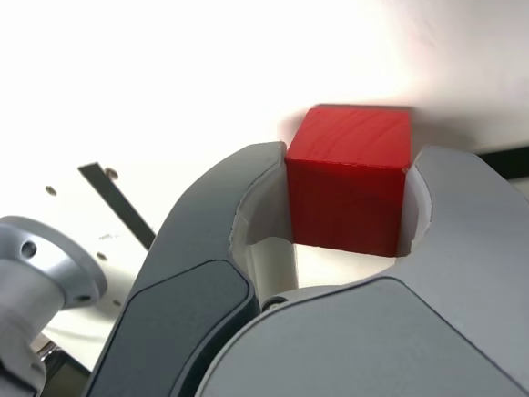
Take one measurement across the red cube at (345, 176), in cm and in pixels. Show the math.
True span ≈ 5.7 cm
Endpoints: (337, 248), (354, 106)
Apparent span = √((354 - 337)² + (248 - 106)²) = 143 px
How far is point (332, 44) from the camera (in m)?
0.136
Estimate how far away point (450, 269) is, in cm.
6.6
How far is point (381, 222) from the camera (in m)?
0.119
